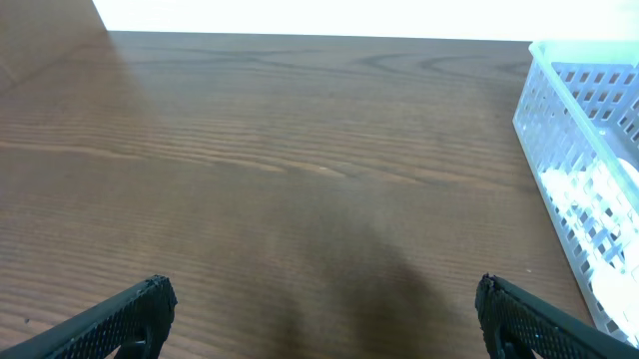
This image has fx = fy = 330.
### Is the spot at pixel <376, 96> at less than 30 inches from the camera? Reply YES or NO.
YES

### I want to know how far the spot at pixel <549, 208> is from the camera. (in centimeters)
~27.8 centimeters

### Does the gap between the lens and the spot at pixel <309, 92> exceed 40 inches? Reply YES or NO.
NO

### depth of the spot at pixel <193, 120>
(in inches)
~15.8 inches

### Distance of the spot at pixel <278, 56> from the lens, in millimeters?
~518 millimeters

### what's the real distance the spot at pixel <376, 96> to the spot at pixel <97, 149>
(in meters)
~0.341 meters

